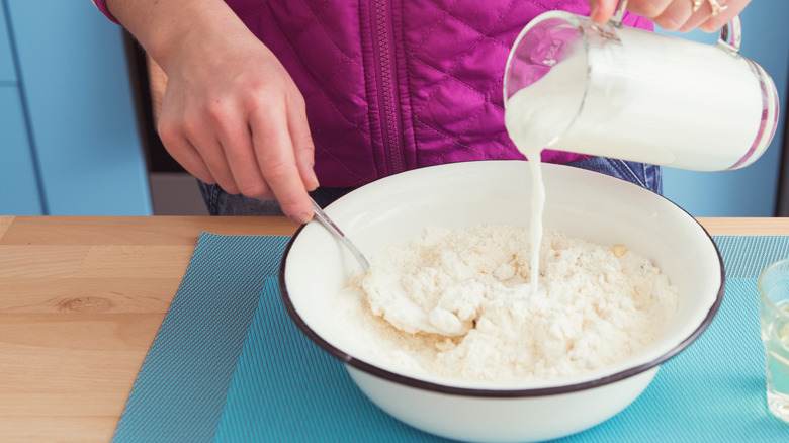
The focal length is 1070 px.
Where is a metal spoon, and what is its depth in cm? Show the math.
Location: (402, 301)
Edges: (310, 199), (444, 335)
Apparent span = sqrt((444 - 310)**2 + (335 - 199)**2) = 191 px
True span ~ 11.0 cm
Depth = focal length * true span / apparent span = 1070 * 11.0 / 191 = 61.6 cm
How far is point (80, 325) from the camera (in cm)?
66.6
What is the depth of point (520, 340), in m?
0.585
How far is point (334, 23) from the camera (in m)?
0.714
